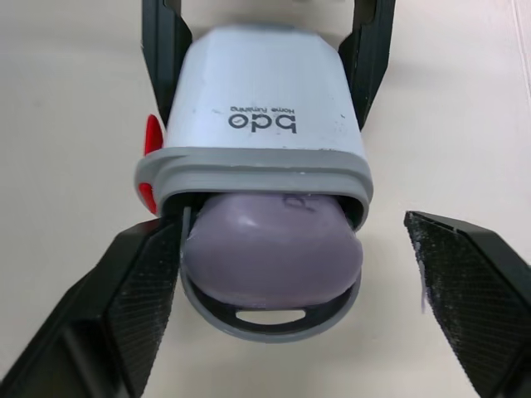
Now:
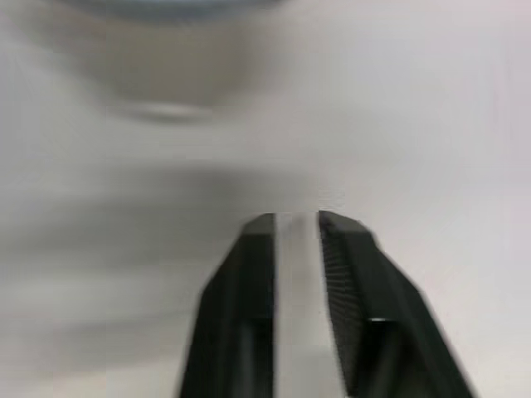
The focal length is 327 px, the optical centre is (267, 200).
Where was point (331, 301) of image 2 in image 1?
on the gripper
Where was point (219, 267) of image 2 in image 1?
on the gripper
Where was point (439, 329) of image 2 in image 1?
on the gripper
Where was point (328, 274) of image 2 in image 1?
on the gripper
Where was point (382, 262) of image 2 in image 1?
on the gripper
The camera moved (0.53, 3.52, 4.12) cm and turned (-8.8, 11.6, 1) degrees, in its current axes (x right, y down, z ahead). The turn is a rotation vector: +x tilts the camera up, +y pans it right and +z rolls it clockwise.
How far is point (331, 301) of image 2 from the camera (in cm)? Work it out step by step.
Match in image 1: it moves with the camera, so can't triangulate
Depth ≈ 8.3 cm
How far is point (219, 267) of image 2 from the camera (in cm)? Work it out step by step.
Match in image 1: it moves with the camera, so can't triangulate
Depth ≈ 7.2 cm
